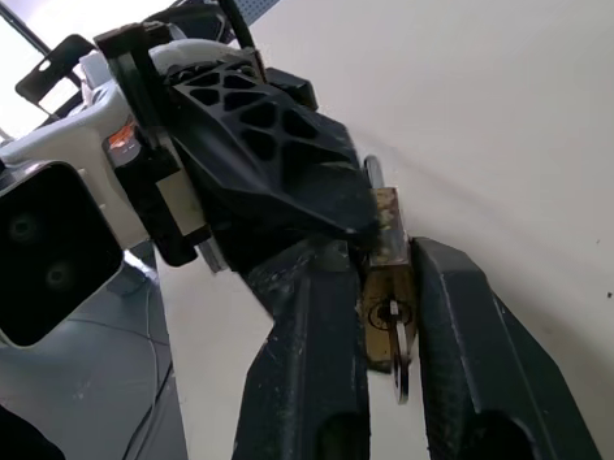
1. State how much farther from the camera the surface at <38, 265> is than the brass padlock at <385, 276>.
5.7 cm.
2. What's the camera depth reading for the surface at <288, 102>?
11.7 cm.
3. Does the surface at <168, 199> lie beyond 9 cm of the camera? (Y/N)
Y.
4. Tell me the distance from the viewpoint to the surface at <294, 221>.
9.8 cm.
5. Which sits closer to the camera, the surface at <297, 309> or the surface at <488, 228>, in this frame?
The surface at <297, 309>.
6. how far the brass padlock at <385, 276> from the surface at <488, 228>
16.2 cm.
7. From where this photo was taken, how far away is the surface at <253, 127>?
10.9 cm.
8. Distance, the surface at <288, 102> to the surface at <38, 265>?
8.6 cm.
